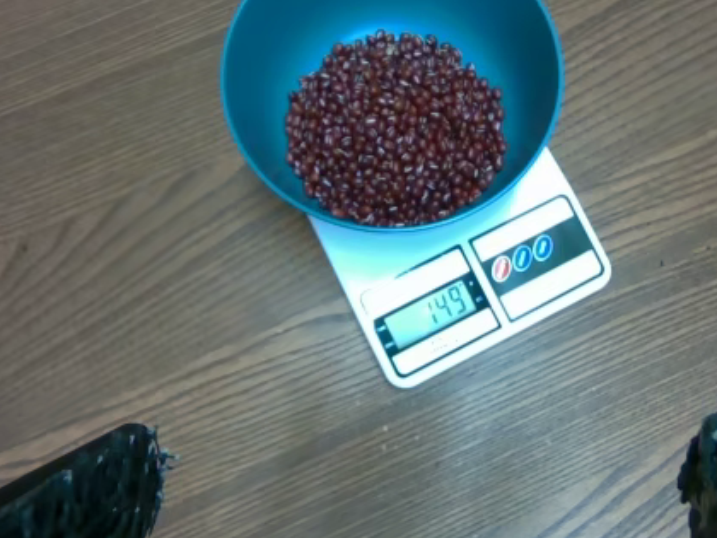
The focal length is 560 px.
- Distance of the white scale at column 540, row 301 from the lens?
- Its depth is about 32.5 centimeters.
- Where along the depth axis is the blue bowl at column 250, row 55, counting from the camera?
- The blue bowl at column 250, row 55 sits about 29.7 centimeters away.
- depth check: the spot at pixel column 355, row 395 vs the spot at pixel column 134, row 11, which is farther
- The spot at pixel column 134, row 11.
